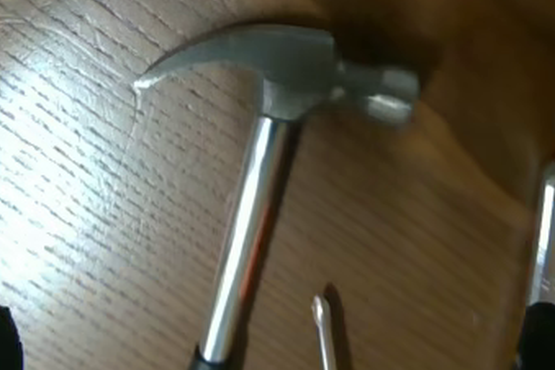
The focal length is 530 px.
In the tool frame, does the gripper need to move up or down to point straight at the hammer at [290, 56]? up
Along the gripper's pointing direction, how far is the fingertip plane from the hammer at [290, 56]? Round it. 0.05 meters
